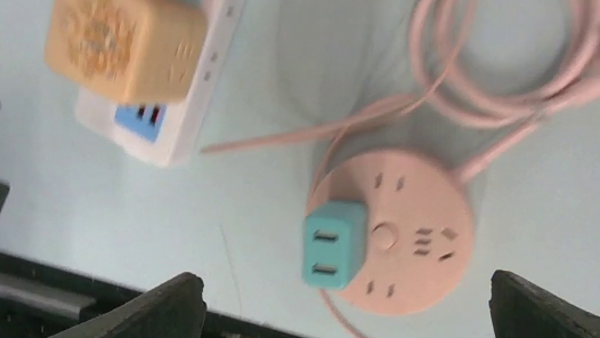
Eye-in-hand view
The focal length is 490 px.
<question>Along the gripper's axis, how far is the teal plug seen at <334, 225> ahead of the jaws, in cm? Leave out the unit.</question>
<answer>7.8</answer>
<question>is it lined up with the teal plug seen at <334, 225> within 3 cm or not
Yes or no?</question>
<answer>No</answer>
